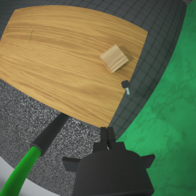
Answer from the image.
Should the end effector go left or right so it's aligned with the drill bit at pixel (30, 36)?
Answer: The answer is left.
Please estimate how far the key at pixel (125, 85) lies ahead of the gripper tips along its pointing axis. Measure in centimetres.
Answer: About 16.3 centimetres.
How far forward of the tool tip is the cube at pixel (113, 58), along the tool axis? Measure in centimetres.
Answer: I'd say 11.6 centimetres.
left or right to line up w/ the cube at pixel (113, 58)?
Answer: The answer is right.
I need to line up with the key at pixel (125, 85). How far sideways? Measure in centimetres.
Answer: Should be 7.1 centimetres right.
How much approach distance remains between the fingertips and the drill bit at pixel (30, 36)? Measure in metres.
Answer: 0.174 metres in the pointing direction.
